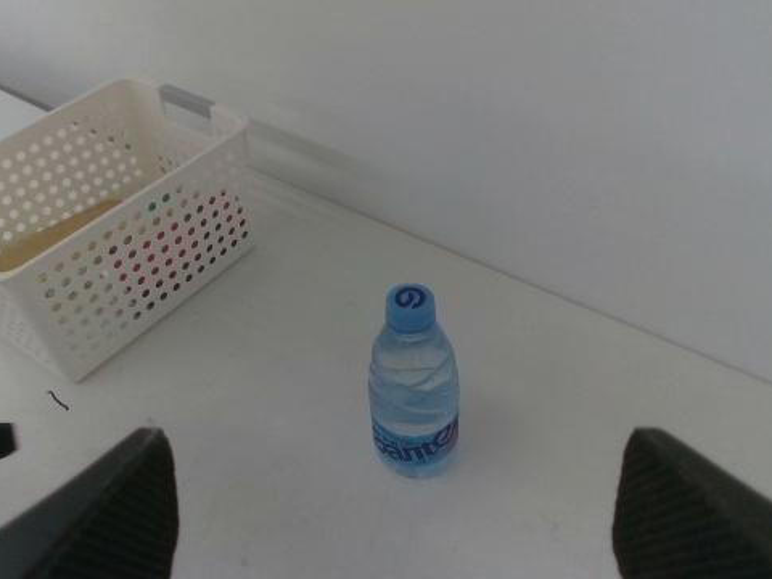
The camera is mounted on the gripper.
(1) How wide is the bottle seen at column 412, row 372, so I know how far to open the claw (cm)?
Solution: Best guess: 5.9cm.
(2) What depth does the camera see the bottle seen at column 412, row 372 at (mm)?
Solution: Around 460mm.
